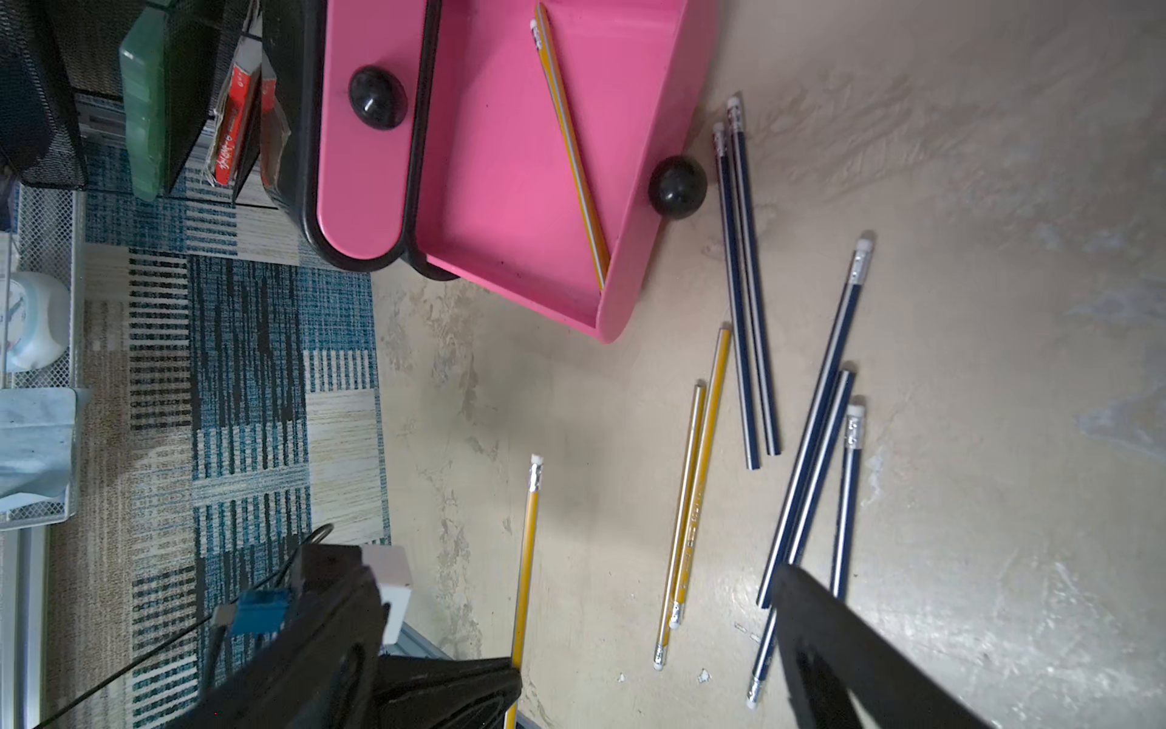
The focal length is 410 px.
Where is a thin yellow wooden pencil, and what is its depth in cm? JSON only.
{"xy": [698, 390], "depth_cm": 26.1}
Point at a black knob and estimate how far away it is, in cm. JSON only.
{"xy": [378, 99], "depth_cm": 23.4}
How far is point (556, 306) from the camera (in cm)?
27.0
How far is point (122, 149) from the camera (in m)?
0.593
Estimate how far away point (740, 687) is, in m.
0.250
